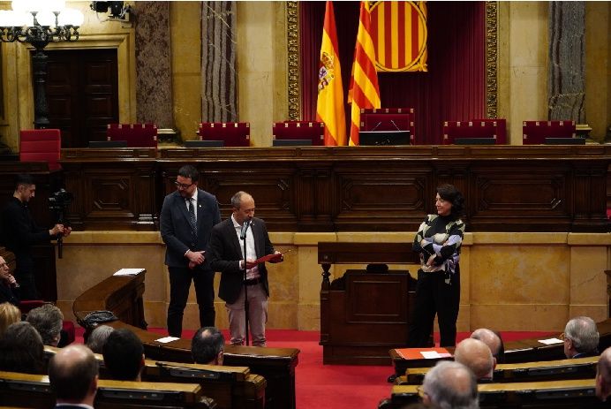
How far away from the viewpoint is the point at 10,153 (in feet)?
40.4

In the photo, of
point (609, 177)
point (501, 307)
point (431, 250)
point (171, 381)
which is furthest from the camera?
point (609, 177)

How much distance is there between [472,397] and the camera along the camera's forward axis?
3.03 meters

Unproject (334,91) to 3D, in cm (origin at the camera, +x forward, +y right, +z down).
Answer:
(1155, 35, -139)

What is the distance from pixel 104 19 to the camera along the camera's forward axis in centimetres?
1210

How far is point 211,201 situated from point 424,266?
5.45 feet

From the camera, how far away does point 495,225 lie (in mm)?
7844

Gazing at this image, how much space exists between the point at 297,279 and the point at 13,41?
5.71 meters

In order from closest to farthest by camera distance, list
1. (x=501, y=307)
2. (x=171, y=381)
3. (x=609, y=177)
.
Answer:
(x=171, y=381) → (x=501, y=307) → (x=609, y=177)

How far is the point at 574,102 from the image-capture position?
11.3 m

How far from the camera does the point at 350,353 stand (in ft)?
22.4

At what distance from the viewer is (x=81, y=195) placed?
8234 mm

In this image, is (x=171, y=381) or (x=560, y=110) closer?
(x=171, y=381)

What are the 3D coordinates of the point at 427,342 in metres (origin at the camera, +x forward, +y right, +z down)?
(6.44, 0.84, 0.95)

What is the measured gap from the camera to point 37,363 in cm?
419

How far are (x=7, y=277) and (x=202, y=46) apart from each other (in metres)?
6.05

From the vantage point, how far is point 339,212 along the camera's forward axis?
26.2 ft

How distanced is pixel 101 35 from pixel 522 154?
6.47 meters

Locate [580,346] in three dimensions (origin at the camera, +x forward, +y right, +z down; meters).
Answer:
(4.51, 1.33, 0.68)

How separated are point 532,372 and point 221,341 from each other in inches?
58.0

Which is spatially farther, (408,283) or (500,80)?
(500,80)

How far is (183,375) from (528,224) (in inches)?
171
